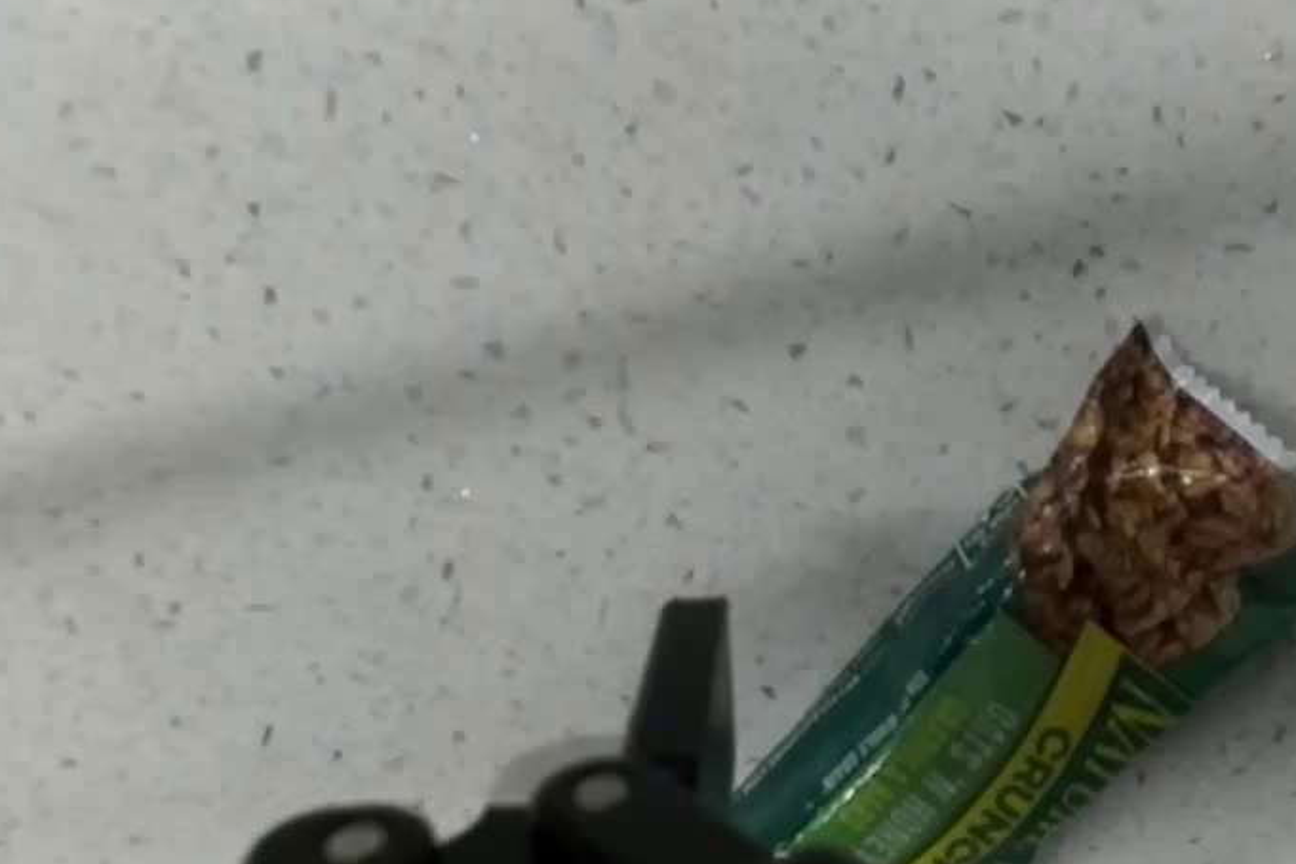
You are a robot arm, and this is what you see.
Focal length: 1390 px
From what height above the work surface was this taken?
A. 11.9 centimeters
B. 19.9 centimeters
B
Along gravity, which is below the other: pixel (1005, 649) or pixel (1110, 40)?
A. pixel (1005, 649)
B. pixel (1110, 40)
B
